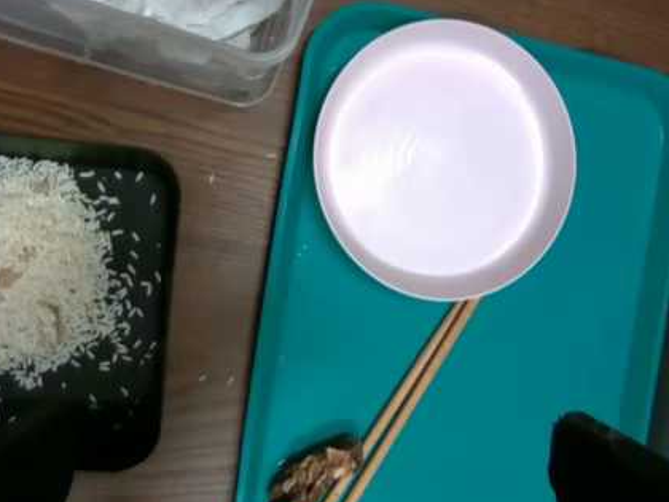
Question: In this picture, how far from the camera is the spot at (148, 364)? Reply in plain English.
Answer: The distance between the lens and the spot at (148, 364) is 32.9cm.

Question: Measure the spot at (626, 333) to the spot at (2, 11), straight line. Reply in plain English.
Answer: A string stretched from the spot at (626, 333) to the spot at (2, 11) would measure 48.4cm.

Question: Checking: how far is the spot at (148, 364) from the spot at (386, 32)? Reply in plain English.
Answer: The direct distance between the spot at (148, 364) and the spot at (386, 32) works out to 27.2cm.

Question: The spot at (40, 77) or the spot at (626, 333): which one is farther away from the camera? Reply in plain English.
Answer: In terms of distance to the camera, between the spot at (40, 77) and the spot at (626, 333) the larger belongs to the spot at (626, 333).

